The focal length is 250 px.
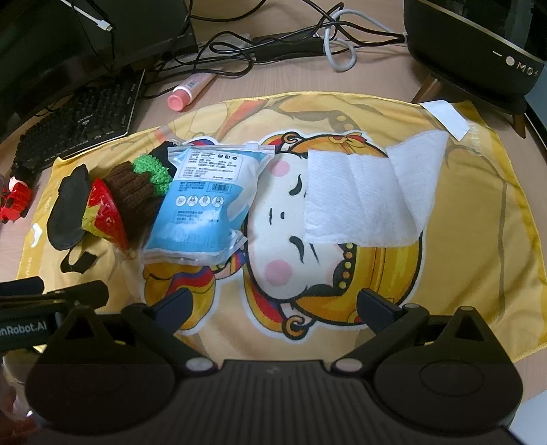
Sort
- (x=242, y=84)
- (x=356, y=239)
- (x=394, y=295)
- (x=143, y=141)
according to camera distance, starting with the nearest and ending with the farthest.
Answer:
(x=394, y=295) < (x=356, y=239) < (x=143, y=141) < (x=242, y=84)

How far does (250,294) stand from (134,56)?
1.195ft

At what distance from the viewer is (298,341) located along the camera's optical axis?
0.579 feet

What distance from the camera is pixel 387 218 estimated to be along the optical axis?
204mm

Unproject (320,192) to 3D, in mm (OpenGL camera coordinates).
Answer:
(41, 34, -225)

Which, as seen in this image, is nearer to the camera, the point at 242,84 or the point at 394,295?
the point at 394,295

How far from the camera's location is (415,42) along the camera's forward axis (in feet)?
0.711

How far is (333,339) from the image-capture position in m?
0.173

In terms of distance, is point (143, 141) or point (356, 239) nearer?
point (356, 239)

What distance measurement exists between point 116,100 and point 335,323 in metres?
0.424

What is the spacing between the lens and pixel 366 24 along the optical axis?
31.7 cm

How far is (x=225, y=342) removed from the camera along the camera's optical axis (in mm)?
182

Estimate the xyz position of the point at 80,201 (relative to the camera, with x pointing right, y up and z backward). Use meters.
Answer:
(-0.233, 0.036, -0.240)

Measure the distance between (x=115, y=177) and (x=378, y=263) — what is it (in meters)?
0.244

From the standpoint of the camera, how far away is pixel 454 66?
7.34 inches

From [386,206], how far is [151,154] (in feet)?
0.766

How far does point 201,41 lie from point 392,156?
16.63 inches

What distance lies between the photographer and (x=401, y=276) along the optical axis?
18.5 cm

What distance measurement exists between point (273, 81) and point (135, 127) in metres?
0.219

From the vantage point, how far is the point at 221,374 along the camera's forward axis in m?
0.052

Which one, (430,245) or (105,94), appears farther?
(105,94)

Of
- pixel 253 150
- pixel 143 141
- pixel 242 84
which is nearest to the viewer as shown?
pixel 253 150

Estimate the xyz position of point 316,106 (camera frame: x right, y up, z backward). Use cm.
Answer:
(5.1, 15.0, -28.0)
